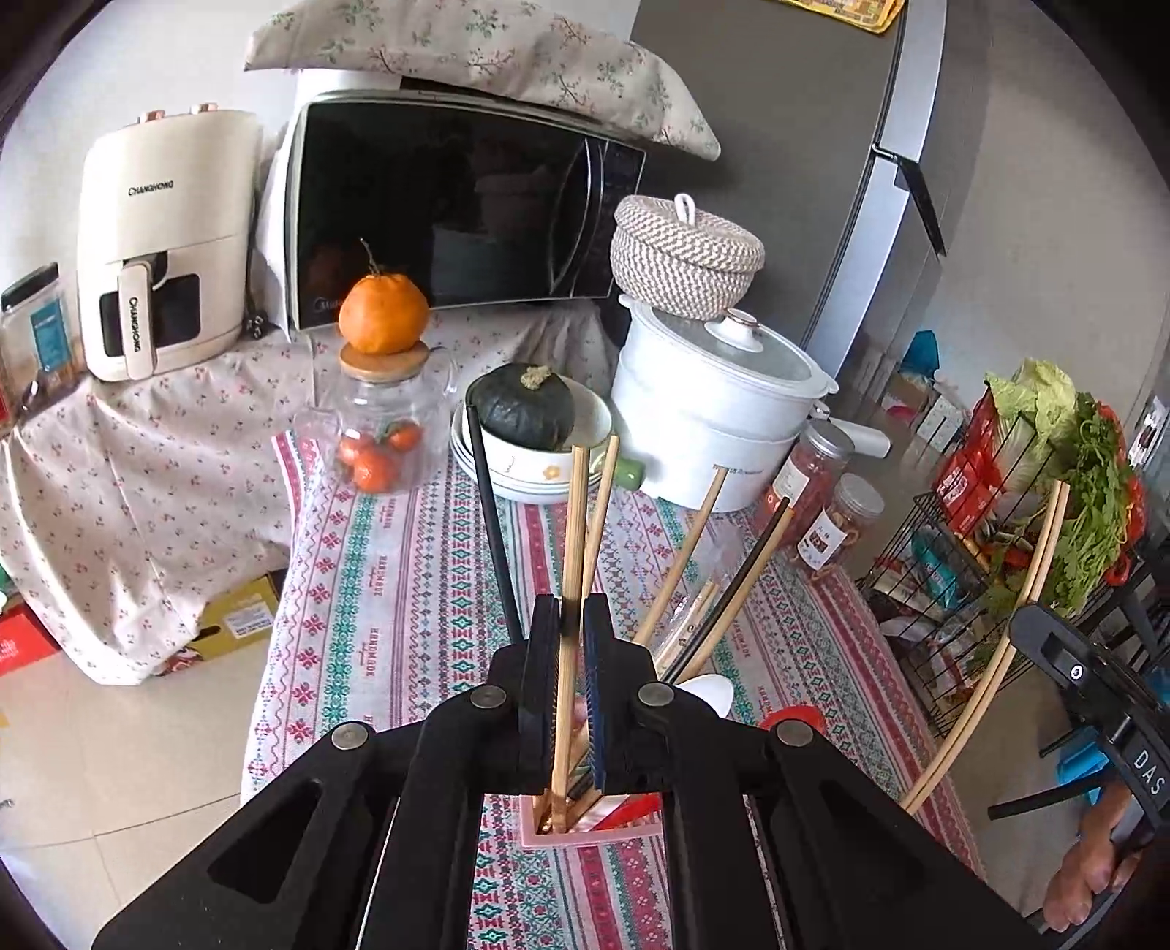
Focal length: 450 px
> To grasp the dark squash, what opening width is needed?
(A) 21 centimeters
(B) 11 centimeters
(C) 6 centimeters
(B)
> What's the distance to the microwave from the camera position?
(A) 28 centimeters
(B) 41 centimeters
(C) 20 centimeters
(B)
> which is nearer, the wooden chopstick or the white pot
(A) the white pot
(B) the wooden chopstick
(B)
